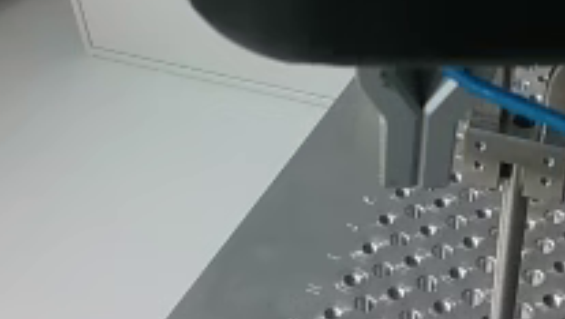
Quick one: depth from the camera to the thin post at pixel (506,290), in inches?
10.5 inches
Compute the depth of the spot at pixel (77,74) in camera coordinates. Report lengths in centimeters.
179.5 centimeters
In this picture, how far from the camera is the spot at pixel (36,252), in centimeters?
139.3 centimeters
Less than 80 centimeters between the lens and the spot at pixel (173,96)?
No
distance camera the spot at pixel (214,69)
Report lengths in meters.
1.722 meters
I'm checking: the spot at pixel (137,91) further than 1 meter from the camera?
Yes
